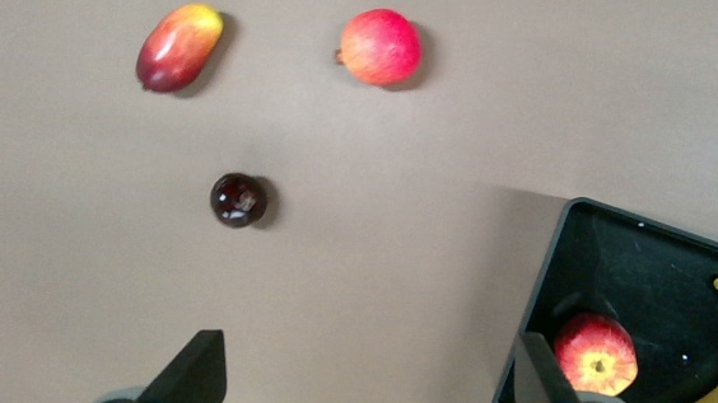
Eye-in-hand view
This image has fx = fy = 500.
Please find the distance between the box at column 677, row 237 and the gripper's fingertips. 401 mm.
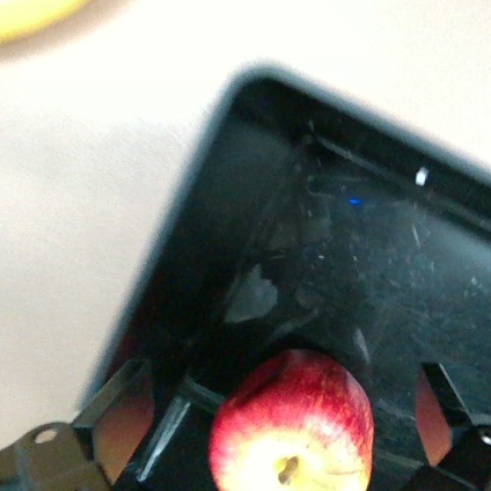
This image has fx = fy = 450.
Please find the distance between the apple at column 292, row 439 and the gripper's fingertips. 25 mm.
